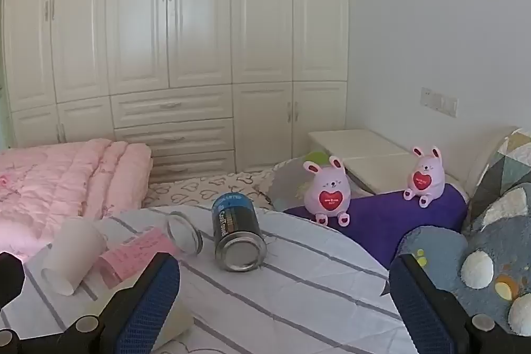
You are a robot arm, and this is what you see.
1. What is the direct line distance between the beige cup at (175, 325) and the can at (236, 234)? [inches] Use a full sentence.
The beige cup at (175, 325) and the can at (236, 234) sit about 5.4 in from each other.
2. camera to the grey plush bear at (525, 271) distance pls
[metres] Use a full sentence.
The grey plush bear at (525, 271) is at a depth of 0.524 m.
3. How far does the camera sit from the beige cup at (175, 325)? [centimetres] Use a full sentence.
The beige cup at (175, 325) appears at a camera distance of 27.4 cm.
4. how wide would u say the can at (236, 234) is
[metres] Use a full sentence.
The width across the can at (236, 234) works out to 0.059 m.
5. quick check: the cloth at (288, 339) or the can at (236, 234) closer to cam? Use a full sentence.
Measured from the camera, the closer of the cloth at (288, 339) and the can at (236, 234) is the cloth.
